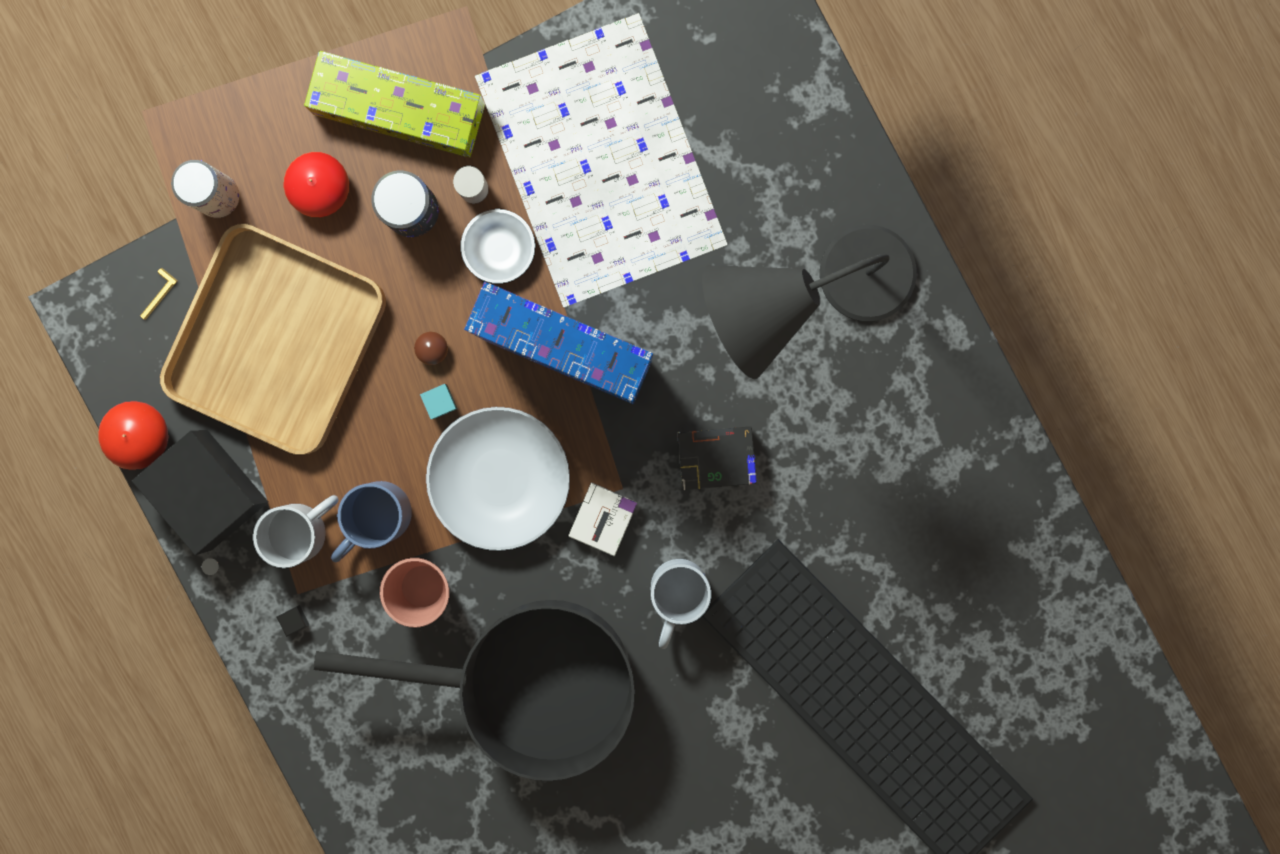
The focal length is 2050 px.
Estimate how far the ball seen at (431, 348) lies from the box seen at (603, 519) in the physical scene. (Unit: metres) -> ~0.29 metres
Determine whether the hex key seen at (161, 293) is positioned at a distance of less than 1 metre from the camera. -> No
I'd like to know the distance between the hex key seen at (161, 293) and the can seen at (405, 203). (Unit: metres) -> ~0.34 metres
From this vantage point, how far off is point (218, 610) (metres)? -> ~2.46 metres
